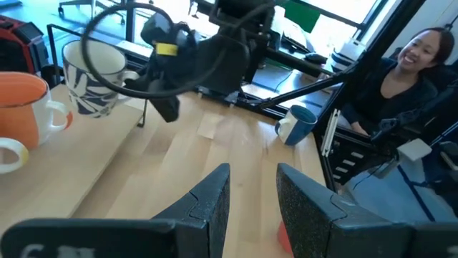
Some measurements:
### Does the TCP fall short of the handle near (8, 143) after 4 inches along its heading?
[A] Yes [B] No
A

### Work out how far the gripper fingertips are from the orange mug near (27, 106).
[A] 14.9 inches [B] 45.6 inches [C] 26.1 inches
A

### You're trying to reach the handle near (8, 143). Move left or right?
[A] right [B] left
B

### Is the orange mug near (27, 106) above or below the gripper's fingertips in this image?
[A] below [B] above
B

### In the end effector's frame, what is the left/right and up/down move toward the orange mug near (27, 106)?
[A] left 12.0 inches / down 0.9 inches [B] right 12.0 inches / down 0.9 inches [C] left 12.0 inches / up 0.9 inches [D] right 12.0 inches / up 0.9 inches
A

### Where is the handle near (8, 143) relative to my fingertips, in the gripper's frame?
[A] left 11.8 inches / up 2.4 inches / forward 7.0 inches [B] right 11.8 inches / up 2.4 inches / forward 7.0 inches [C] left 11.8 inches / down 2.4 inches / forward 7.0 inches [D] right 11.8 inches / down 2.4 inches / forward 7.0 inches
C

